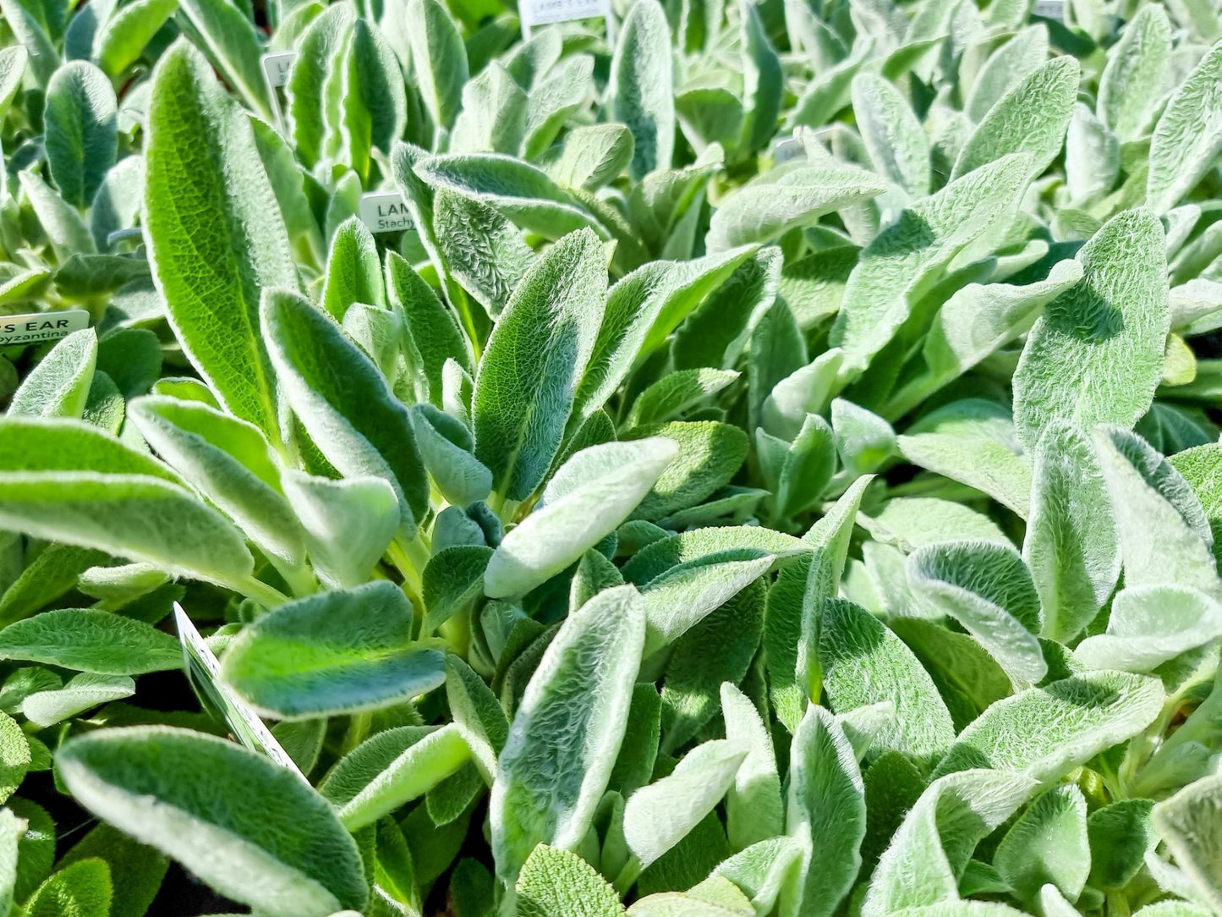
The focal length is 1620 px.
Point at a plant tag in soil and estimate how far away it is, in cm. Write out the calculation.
Pixel: (225, 697)
Endpoints: (173, 603), (305, 782)
Size in the image = √((305 - 173)² + (782 - 603)²) = 222 px
Actual size ≈ 5.6 cm
Distance = focal length · actual size / size in the image = 1620 · 5.6 / 222 = 40.9 cm
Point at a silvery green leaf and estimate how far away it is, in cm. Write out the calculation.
Pixel: (213, 233)
Endpoints: (180, 46), (246, 420)
Size in the image = √((246 - 180)² + (420 - 46)²) = 380 px
Actual size ≈ 9.8 cm
Distance = focal length · actual size / size in the image = 1620 · 9.8 / 380 = 41.8 cm
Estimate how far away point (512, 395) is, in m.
0.441
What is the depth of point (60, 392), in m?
0.444
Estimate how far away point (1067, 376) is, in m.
0.470
